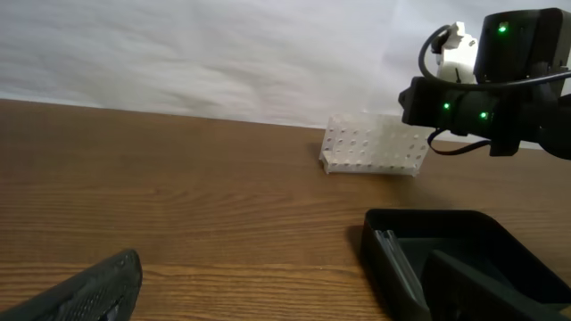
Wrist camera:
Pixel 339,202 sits 44 cm from the camera.
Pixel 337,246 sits 36 cm from the camera.
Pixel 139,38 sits 54 cm from the camera.
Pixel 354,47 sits 59 cm from the camera.
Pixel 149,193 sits 39 cm from the camera.
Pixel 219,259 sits 31 cm from the camera.
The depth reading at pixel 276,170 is 49 cm.
